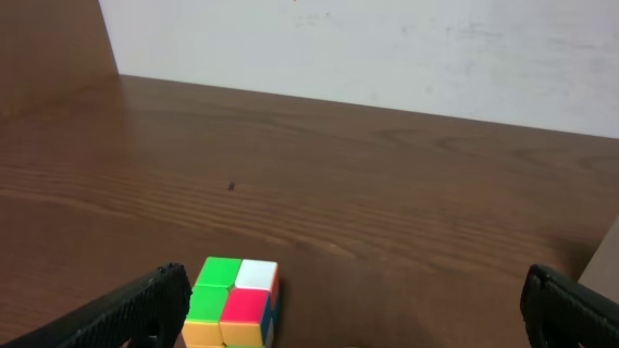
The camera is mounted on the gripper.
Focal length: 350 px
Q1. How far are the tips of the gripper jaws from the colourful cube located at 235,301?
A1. About 15.3 cm.

